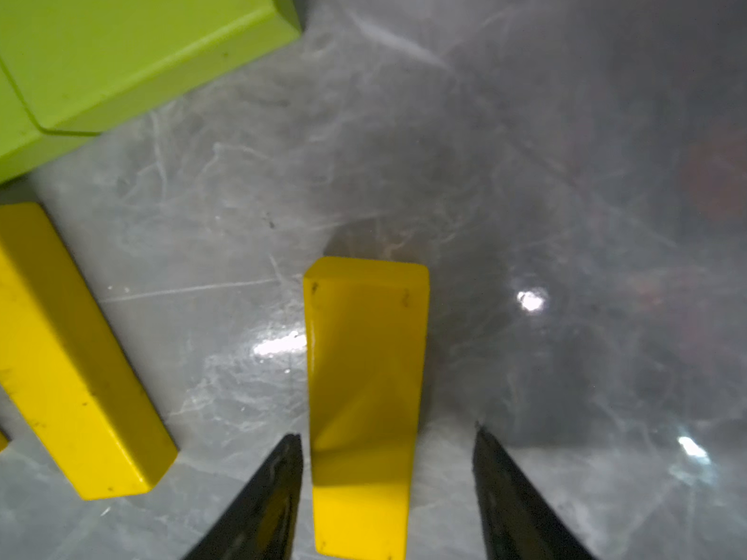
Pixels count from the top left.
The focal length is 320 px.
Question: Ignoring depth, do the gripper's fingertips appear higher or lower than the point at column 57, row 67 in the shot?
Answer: Lower.

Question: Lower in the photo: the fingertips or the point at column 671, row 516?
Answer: The point at column 671, row 516.

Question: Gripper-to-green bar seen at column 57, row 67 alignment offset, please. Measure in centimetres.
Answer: Left by 6.8 centimeters, up by 9.4 centimeters.

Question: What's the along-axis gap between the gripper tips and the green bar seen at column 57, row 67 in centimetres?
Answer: 1.4 centimeters.

